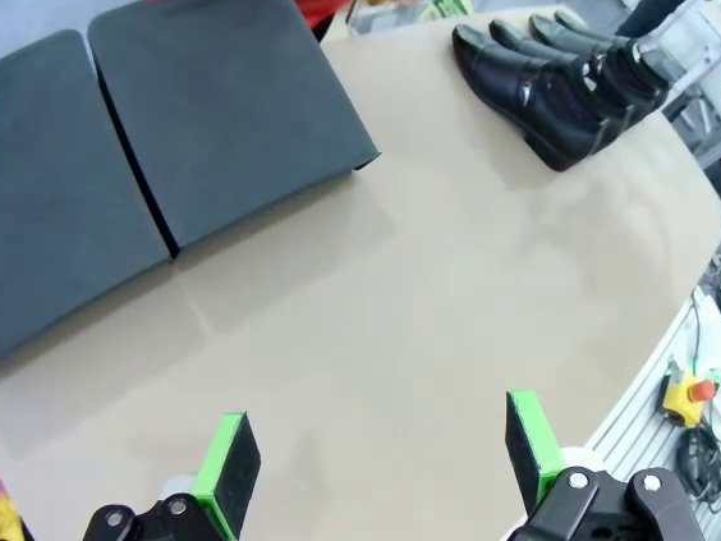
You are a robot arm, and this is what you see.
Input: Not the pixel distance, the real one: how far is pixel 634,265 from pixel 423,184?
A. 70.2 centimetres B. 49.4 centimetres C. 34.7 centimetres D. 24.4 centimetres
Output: C.
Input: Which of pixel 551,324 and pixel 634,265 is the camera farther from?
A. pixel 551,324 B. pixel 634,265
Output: B.
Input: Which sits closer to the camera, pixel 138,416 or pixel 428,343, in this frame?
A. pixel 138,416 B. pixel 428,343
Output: A.
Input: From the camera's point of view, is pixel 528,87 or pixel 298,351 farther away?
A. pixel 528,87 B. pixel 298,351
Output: A.
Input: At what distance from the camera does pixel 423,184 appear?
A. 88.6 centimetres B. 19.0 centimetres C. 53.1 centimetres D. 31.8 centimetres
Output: C.
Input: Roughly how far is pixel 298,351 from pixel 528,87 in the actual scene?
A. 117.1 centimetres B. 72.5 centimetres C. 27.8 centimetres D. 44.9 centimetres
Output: D.
